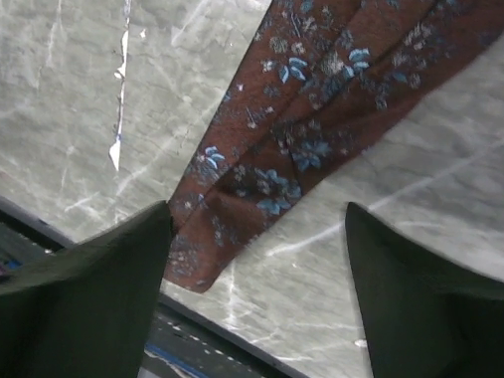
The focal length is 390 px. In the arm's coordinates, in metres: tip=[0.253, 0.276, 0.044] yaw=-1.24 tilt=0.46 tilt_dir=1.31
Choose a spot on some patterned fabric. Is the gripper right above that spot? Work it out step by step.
Patterned fabric: at (381, 11)
Spot straight below the gripper: (274, 185)
Error right in the image ≈ 0.032 m
Error up in the image ≈ 0.071 m
Image right, in the arm's axes = (cos(yaw), sin(yaw)) = (cos(-1.24), sin(-1.24)) = (0.325, -0.946)
Image up, in the arm's axes = (-sin(yaw), cos(yaw)) = (0.946, 0.325)
Move = error right × image right + error up × image up = 0.032 × (0.325, -0.946) + 0.071 × (0.946, 0.325) = (0.078, -0.007) m
Goal = tip + move = (0.253, 0.276) + (0.078, -0.007) = (0.331, 0.269) m
Distance to move = √(0.078² + (-0.007)²) = 0.078 m
Lined up (within 0.02 m)? 0.078 ≥ 0.02, so no
